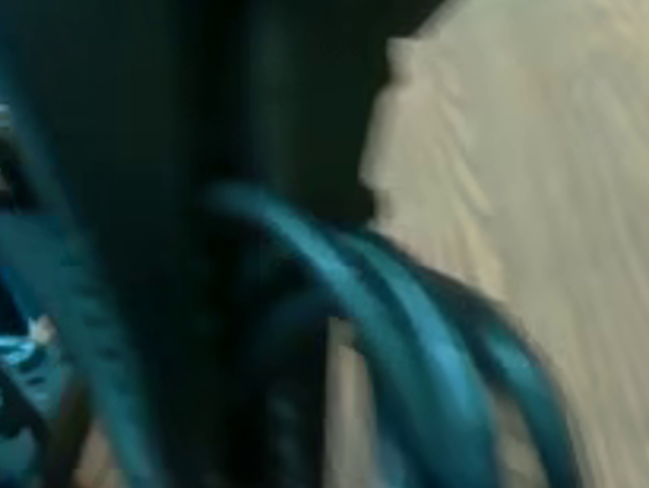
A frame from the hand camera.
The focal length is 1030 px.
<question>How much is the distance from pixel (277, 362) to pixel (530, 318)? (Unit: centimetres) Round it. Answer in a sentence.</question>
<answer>distance from pixel (277, 362) to pixel (530, 318) is roughly 35 centimetres</answer>
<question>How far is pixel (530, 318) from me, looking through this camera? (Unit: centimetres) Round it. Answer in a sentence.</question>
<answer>Pixel (530, 318) is at a depth of 46 centimetres.</answer>
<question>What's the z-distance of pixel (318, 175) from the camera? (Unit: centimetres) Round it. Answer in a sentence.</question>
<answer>As far as I can tell, pixel (318, 175) is 13 centimetres from the camera.</answer>
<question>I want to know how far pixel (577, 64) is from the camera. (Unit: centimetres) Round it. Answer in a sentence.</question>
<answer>Pixel (577, 64) sits 71 centimetres from the camera.</answer>
